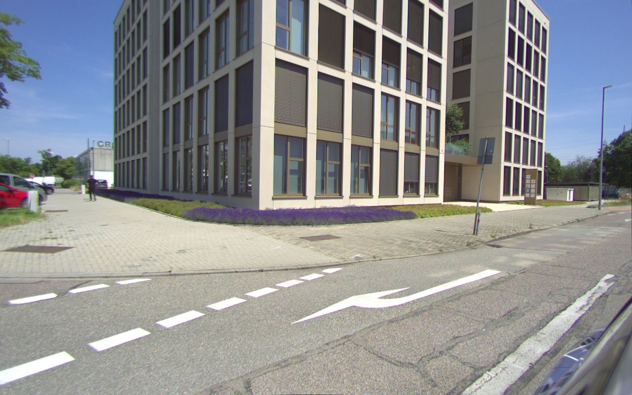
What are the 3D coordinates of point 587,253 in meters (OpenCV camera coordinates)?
(7.13, 1.48, 8.45)

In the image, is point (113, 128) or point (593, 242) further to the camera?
point (113, 128)

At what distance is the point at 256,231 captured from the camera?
1080 cm

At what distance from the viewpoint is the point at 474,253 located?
8.63 m

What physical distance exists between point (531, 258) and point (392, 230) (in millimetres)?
4993

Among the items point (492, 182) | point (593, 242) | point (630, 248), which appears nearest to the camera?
point (630, 248)

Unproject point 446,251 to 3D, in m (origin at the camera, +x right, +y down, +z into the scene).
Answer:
(3.74, 1.55, 9.05)

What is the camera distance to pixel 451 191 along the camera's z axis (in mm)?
35167

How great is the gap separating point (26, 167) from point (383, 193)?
68390mm

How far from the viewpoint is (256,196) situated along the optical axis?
610 inches

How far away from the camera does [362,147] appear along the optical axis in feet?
68.0

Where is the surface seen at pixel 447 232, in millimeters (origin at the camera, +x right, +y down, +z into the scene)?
(5033, 1385, 12106)

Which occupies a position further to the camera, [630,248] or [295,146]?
[295,146]

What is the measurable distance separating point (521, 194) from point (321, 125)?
100 ft

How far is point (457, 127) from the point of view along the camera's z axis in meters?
35.5

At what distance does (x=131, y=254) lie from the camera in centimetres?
733

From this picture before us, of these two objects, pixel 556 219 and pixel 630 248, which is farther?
pixel 556 219

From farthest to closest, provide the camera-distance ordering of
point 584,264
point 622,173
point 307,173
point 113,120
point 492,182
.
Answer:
point 622,173, point 113,120, point 492,182, point 307,173, point 584,264

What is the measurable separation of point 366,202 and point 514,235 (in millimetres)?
9053

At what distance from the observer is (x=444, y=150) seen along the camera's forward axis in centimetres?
2594

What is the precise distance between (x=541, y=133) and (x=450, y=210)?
105ft

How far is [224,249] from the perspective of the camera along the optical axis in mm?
8212

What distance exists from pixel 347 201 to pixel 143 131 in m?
25.0
